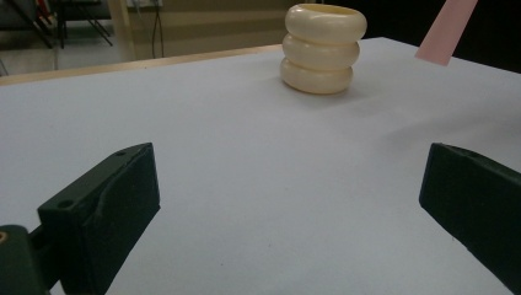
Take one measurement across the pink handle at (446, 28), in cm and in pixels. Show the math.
Actual size ≈ 2.5 cm
Edges: (434, 22), (460, 35)
Size in the image = √((460 − 434)² + (35 − 22)²) = 29 px
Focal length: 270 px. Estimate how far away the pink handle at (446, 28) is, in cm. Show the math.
Distance = focal length × actual size ÷ size in the image = 270 × 2.5 ÷ 29 = 23.3 cm
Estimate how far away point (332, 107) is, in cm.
32.9
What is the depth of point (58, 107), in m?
0.283
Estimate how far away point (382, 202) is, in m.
0.203
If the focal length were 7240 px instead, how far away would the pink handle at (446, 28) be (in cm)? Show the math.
Distance = focal length × actual size ÷ size in the image = 7240 × 2.5 ÷ 29 = 624.1 cm
